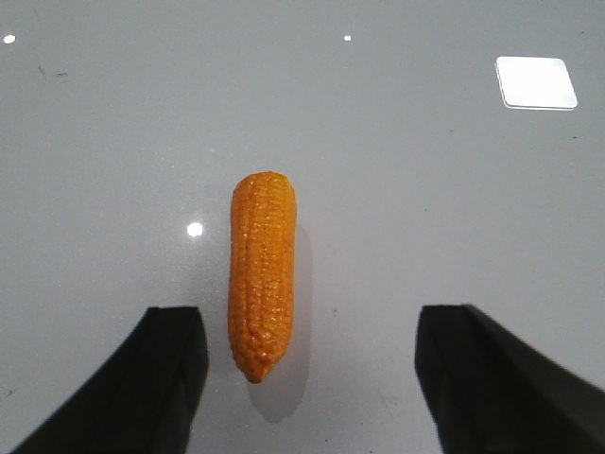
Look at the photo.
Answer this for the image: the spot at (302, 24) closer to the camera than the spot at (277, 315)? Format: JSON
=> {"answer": false}
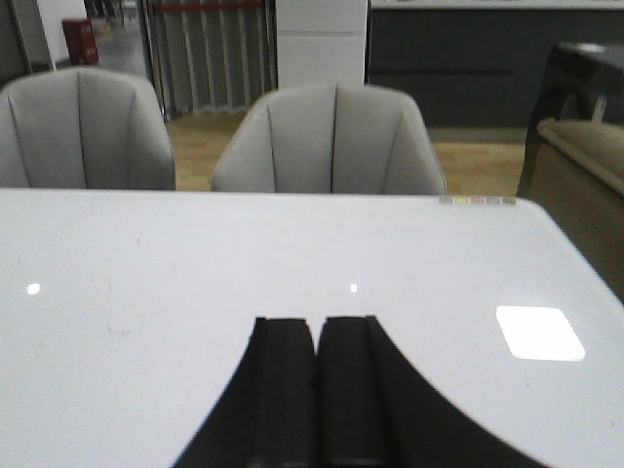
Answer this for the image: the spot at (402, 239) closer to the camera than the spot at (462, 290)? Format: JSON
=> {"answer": false}
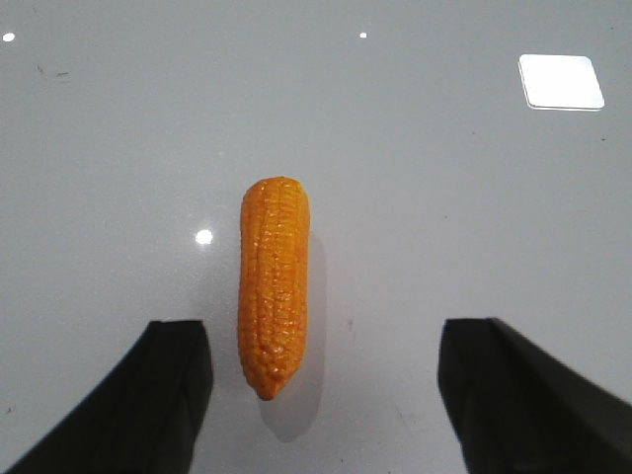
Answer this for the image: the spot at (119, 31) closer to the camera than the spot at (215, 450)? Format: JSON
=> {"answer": false}
